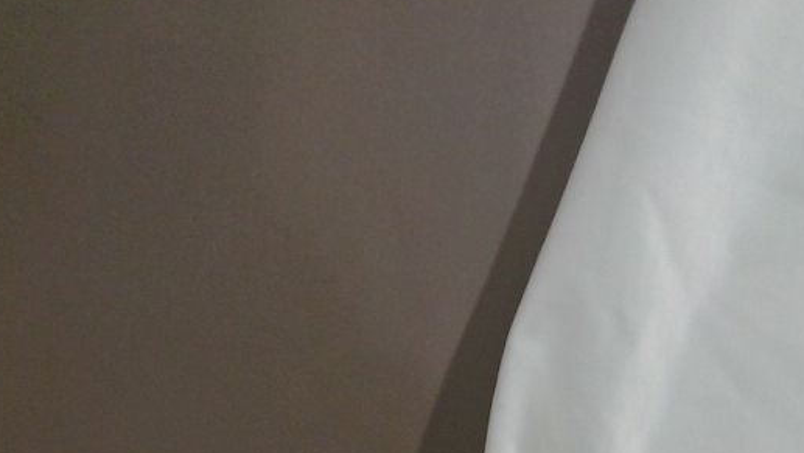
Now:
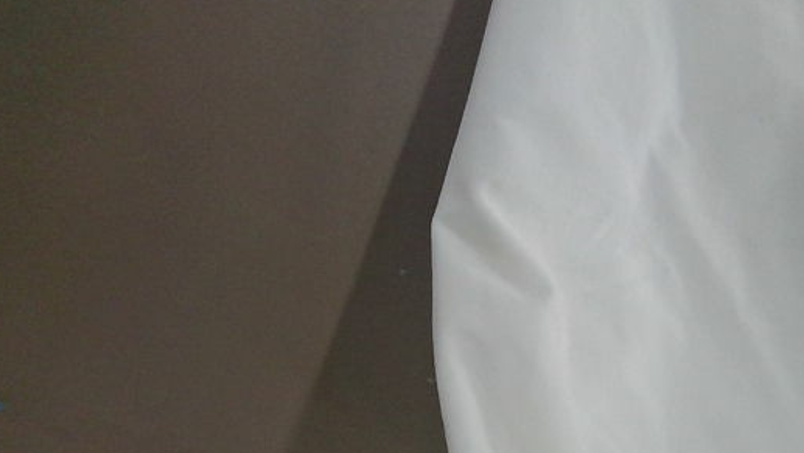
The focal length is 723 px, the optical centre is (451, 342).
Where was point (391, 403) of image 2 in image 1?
out of view
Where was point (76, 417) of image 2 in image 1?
out of view
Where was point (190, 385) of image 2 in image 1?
out of view
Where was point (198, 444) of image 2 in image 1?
out of view
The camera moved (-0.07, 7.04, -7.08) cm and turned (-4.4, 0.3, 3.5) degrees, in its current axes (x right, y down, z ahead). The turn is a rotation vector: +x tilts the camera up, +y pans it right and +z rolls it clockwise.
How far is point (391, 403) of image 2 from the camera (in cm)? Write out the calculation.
Match in image 1: out of view, so can't triangulate
Depth ≈ 25.0 cm
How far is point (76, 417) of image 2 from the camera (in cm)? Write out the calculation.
Match in image 1: out of view, so can't triangulate
Depth ≈ 23.8 cm
